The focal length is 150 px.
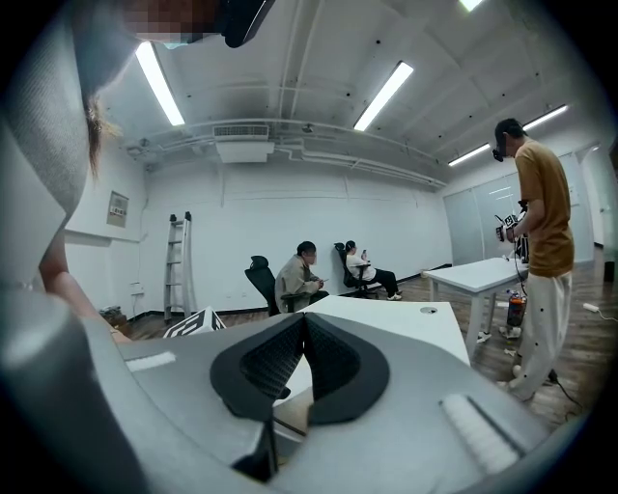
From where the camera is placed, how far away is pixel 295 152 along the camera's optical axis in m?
2.419

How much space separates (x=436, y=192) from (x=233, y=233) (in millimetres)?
6316

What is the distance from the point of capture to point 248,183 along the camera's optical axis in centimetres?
248.6

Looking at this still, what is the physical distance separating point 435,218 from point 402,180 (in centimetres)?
172.6

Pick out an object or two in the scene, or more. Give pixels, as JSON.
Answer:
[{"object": "case", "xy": [289, 412]}]

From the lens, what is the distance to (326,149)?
8.786 ft

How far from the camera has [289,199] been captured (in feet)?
8.673

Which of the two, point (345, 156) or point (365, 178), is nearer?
point (345, 156)

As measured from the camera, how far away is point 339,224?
2.835 metres

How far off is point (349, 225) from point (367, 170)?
4.304 feet

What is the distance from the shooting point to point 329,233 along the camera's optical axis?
9.079 ft

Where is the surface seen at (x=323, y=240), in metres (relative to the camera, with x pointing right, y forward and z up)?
(0.320, 2.721, 0.001)

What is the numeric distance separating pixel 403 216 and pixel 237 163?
401.3cm

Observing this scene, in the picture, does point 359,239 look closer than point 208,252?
No

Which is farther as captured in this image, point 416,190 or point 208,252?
point 416,190

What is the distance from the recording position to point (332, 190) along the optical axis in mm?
2883

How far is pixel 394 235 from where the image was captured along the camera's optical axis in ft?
10.378

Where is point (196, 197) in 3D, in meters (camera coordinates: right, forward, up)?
(-1.985, 2.223, 0.789)
